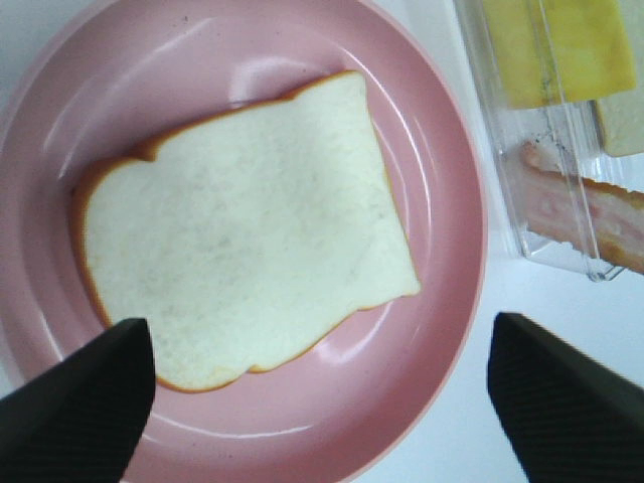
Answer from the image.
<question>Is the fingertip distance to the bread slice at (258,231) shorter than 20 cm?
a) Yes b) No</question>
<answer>a</answer>
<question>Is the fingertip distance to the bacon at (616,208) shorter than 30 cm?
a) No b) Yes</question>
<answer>b</answer>
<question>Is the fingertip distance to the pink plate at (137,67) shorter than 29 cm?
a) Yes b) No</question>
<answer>a</answer>
